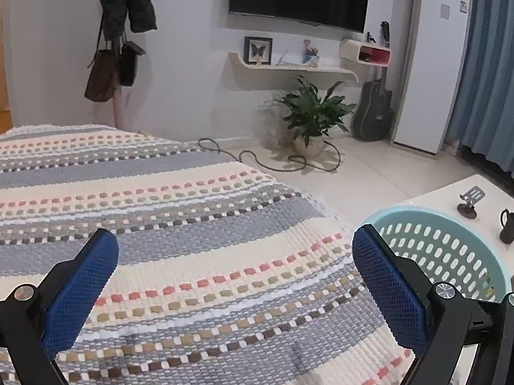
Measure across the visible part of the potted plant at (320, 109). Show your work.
True size ≈ 42.4 cm
Edge pixels: (288, 127), (344, 97)
Size in pixels = √((344 - 288)² + (127 - 97)²) = 64 px
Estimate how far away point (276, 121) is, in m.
2.095
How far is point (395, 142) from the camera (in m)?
2.331
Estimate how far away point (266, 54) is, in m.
1.821
